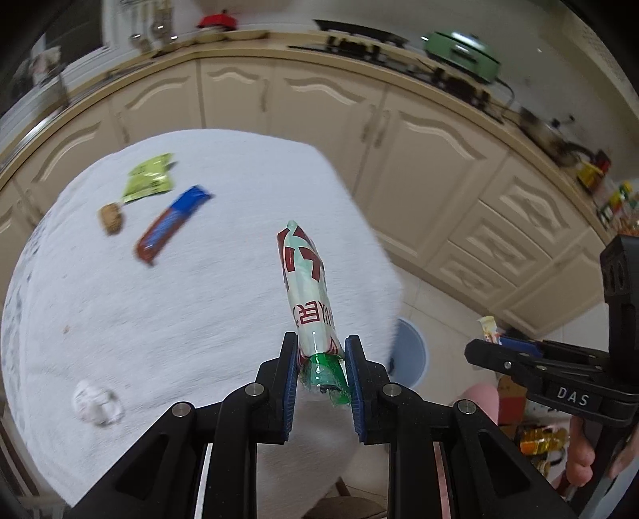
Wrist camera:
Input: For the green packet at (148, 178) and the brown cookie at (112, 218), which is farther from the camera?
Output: green packet
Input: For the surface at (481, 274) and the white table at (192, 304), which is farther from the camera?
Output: surface at (481, 274)
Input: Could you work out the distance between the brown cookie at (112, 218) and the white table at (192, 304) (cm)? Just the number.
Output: 19
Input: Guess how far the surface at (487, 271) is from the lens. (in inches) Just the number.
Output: 36
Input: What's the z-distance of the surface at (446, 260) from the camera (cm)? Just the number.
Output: 101
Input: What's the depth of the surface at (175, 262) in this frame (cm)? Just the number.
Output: 24
